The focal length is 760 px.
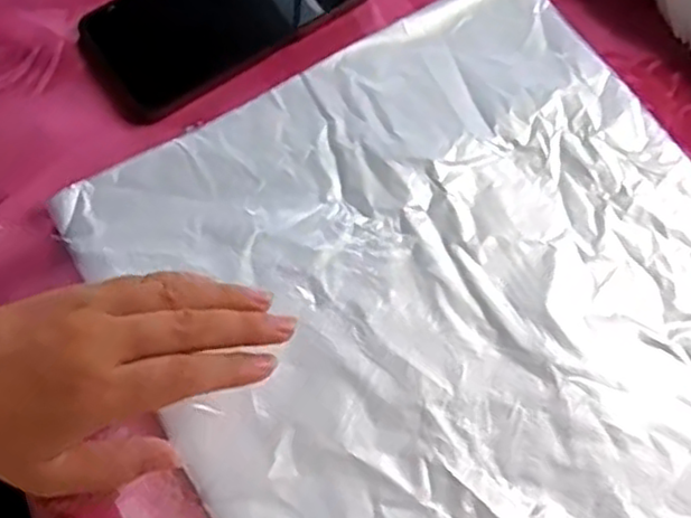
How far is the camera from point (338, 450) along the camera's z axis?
1.178 feet

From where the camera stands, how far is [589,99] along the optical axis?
1.408ft

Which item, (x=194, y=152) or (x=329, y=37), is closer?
(x=194, y=152)

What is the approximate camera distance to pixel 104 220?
37.2 centimetres

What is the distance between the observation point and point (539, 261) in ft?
1.311

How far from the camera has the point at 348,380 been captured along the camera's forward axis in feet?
1.205

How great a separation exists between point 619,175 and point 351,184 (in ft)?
0.472

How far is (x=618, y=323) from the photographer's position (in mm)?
395

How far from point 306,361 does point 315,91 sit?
0.147 metres

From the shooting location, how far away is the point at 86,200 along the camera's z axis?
1.216 feet

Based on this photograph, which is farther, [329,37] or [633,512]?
[329,37]

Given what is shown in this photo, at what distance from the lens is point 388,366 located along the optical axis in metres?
0.373

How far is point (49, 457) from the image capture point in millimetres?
286

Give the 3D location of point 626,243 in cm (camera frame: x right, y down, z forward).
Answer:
(14.4, -0.9, 40.9)

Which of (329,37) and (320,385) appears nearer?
(320,385)

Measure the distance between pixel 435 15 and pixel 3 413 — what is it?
1.002ft

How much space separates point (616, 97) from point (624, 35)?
0.163 ft

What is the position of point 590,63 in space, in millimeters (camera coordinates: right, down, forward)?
(137, -111, 437)

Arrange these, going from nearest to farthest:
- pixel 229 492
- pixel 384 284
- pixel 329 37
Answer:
pixel 229 492
pixel 384 284
pixel 329 37

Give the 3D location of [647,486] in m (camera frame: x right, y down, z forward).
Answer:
(0.137, 0.103, 0.372)

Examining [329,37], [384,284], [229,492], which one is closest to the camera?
[229,492]

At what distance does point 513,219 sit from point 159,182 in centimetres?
18.5

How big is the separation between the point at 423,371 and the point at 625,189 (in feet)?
0.488
